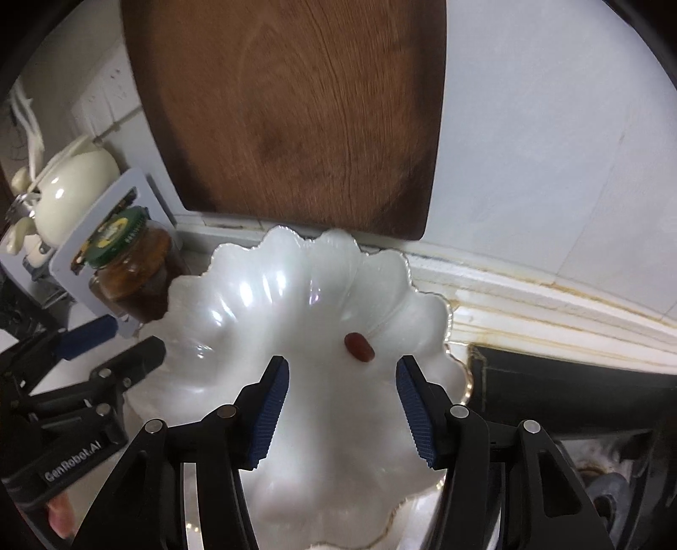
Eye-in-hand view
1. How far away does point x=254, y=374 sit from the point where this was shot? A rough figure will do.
Point x=254, y=374 sits about 24 cm away.
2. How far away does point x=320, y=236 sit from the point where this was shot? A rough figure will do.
Point x=320, y=236 sits about 25 cm away.
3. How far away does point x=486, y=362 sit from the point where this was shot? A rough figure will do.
Point x=486, y=362 sits about 22 cm away.
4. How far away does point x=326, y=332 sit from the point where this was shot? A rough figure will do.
Point x=326, y=332 sits about 25 cm away.
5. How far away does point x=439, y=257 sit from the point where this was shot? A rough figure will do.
Point x=439, y=257 sits about 25 cm away.
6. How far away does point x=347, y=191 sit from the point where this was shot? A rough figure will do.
Point x=347, y=191 sits about 18 cm away.
